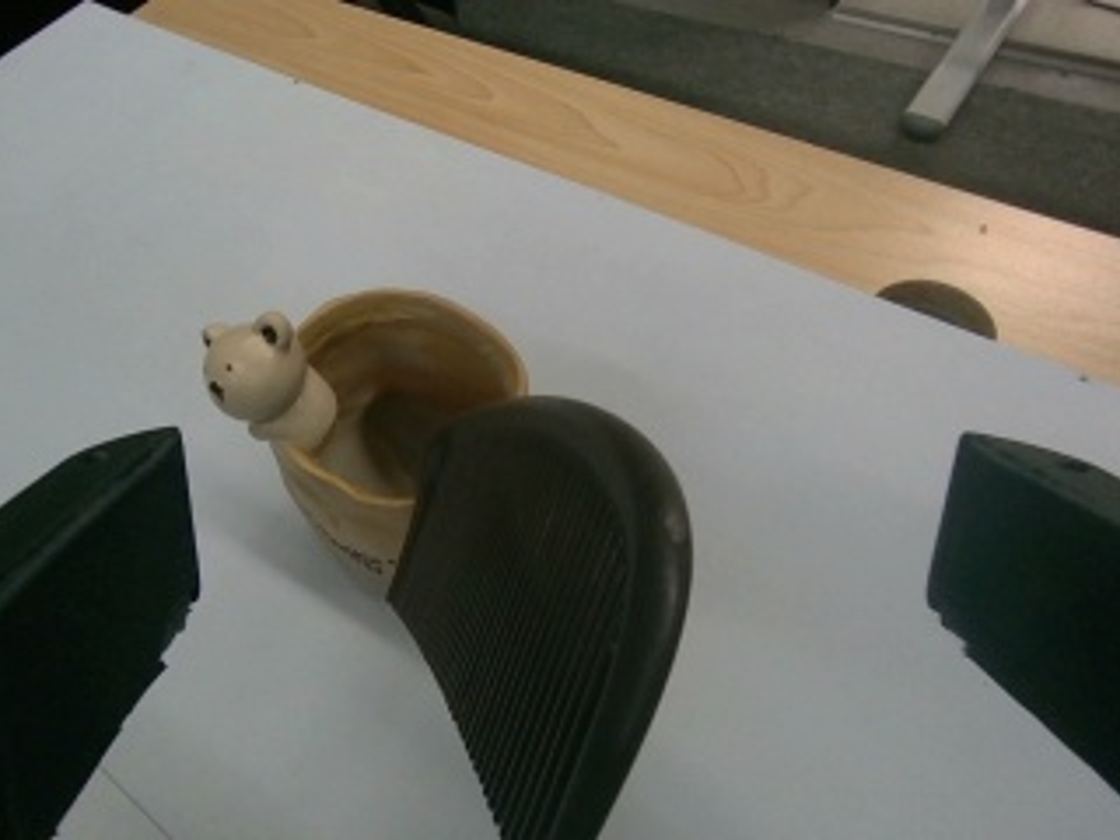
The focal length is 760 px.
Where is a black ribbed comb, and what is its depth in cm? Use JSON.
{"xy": [551, 607], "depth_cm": 9.7}
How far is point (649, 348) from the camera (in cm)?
30.4
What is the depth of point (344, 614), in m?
0.26
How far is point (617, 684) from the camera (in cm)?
7.9
